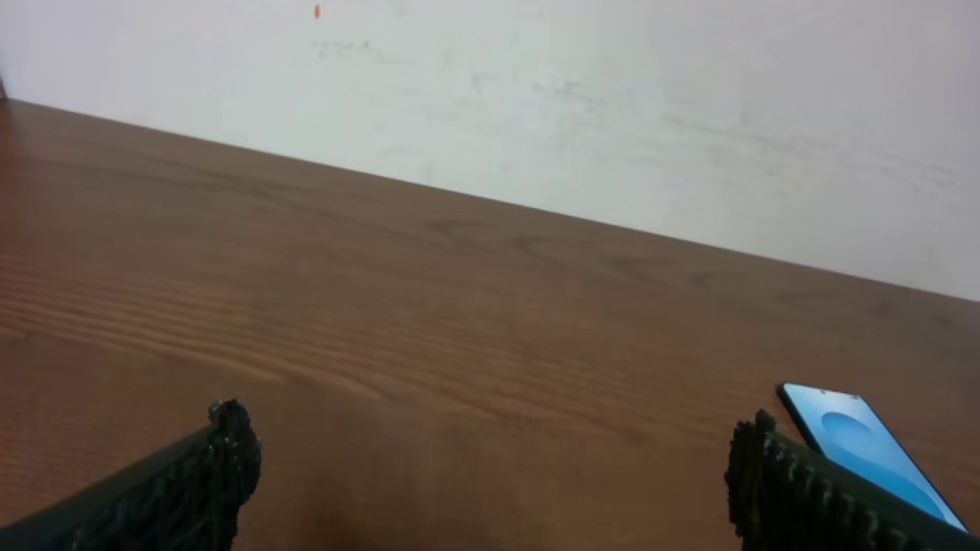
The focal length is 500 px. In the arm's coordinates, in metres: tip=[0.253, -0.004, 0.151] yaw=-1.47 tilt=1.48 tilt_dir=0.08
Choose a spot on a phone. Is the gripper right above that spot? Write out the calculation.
Phone: pixel (842, 427)
Where the gripper would land: below the image
Offset right in the image ≈ 0.304 m
Offset up in the image ≈ 0.197 m
Image right, in the arm's axes = (cos(yaw), sin(yaw)) = (cos(-1.47), sin(-1.47)) = (0.101, -0.995)
Image up, in the arm's axes = (-sin(yaw), cos(yaw)) = (0.995, 0.101)
Move = offset right · image right + offset up · image up = 0.304 · (0.101, -0.995) + 0.197 · (0.995, 0.101) = (0.227, -0.283) m
New position = tip + move = (0.253, -0.004) + (0.227, -0.283) = (0.480, -0.287) m
Distance to move = √(0.227² + (-0.283)²) = 0.363 m
Lined up (within 0.02 m)? 0.363 ≥ 0.02, so no
